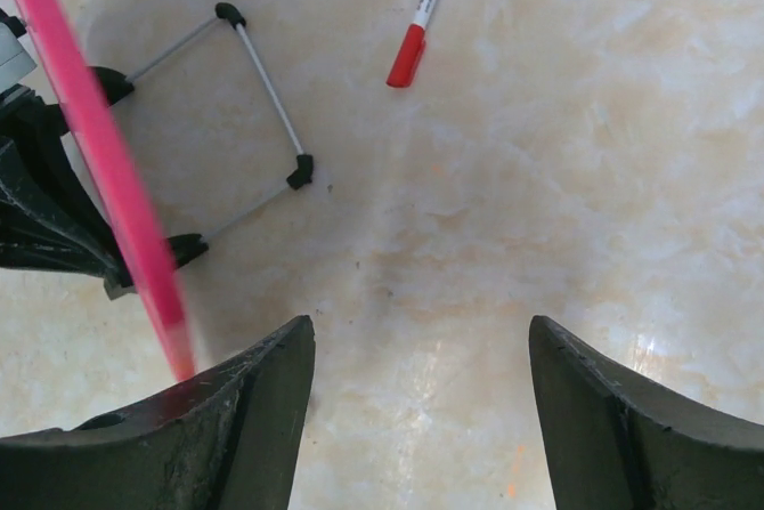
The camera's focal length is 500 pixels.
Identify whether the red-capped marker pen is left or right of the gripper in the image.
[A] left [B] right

A

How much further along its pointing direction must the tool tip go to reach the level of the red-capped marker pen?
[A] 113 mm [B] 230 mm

B

